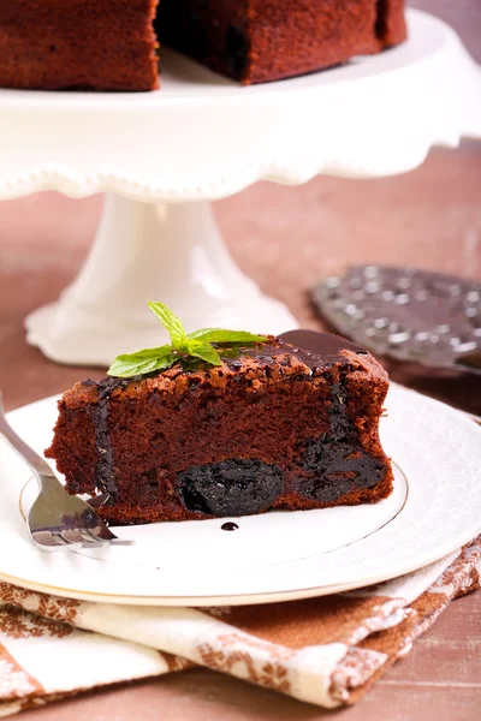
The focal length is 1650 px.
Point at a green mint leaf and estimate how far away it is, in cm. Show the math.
Position in the image: (225, 335)
Edges: (189, 334), (266, 339)
Size in the image = sqrt((266 - 189)^2 + (339 - 334)^2) = 77 px
Actual size: about 2.4 cm
Distance from the camera = focal length * actual size / size in the image = 1650 * 2.4 / 77 = 51.4 cm
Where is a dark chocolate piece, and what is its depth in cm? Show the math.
Position in the image: (230, 487)
Edges: (178, 490), (283, 483)
Size in the image = sqrt((283 - 178)^2 + (490 - 483)^2) = 105 px
Actual size: about 3.3 cm
Distance from the camera = focal length * actual size / size in the image = 1650 * 3.3 / 105 = 51.9 cm
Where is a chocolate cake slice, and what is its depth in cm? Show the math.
Position in the image: (231, 434)
Edges: (48, 456), (380, 412)
Size in the image = sqrt((380 - 48)^2 + (456 - 412)^2) = 335 px
Actual size: about 10.5 cm
Distance from the camera = focal length * actual size / size in the image = 1650 * 10.5 / 335 = 51.7 cm
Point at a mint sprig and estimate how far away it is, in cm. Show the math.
Position in the image: (179, 346)
Edges: (112, 363), (263, 335)
Size in the image = sqrt((263 - 112)^2 + (363 - 335)^2) = 154 px
Actual size: about 4.8 cm
Distance from the camera = focal length * actual size / size in the image = 1650 * 4.8 / 154 = 51.4 cm
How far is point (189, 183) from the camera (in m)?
0.574
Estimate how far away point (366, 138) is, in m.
0.608
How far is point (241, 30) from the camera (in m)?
0.634
